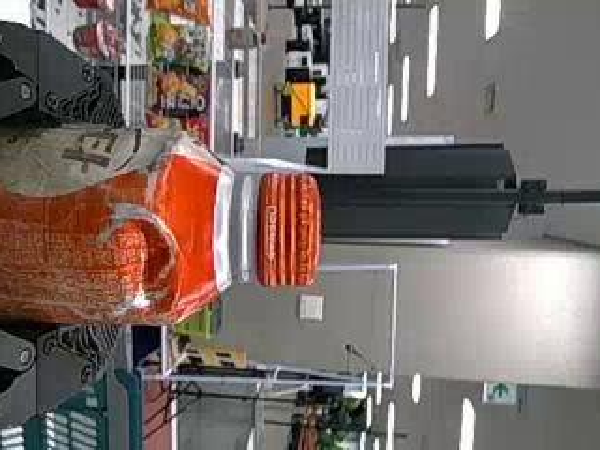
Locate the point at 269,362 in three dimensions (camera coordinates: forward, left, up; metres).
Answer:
(2.249, 0.176, -0.765)

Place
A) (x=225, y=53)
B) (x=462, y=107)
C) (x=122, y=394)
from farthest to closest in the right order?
(x=462, y=107) > (x=225, y=53) > (x=122, y=394)

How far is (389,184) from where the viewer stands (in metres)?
1.397

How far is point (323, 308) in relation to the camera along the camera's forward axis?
2.203 metres

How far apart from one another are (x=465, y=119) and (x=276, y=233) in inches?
191.72

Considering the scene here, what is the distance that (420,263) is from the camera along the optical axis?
2152 mm

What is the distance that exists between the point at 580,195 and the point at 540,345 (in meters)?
1.116

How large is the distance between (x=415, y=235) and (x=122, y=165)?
4.766ft

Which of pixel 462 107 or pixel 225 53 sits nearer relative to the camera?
pixel 225 53

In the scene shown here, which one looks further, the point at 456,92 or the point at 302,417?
the point at 302,417

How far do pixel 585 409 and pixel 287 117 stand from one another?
6.463 metres

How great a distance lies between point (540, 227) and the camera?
283.7cm

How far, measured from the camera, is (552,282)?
2.096m

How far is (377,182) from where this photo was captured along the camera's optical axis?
140.4cm

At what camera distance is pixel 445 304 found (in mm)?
2155

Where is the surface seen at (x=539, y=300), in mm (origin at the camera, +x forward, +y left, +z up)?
(2107, -1195, -381)

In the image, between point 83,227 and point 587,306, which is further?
point 587,306

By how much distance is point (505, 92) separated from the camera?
11.766ft

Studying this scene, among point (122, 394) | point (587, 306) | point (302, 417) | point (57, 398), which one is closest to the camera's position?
point (57, 398)

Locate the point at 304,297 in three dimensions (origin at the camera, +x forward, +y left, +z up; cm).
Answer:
(220.9, -2.1, -39.0)

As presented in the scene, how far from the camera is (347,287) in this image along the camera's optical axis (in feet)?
7.165

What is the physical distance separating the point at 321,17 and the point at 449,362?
8.151 metres

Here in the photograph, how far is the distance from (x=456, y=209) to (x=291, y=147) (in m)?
0.984
